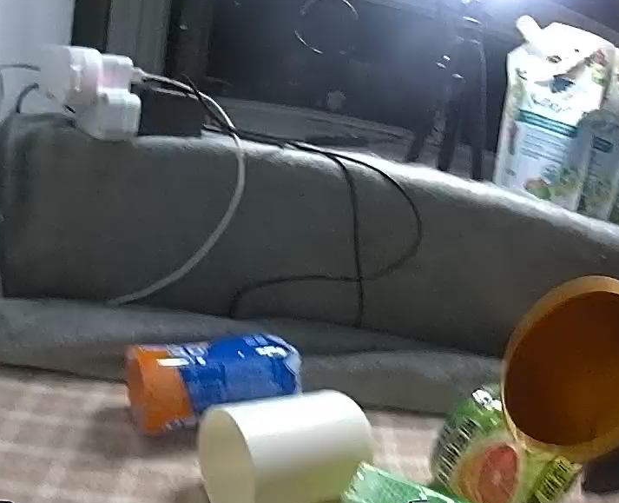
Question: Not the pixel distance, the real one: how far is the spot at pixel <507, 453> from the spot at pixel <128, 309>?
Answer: 32.3 cm

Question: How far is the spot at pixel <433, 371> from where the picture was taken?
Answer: 45.8 cm

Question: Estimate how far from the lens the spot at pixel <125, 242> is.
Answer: 44.6 cm

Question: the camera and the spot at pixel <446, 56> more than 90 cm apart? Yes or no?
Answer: No

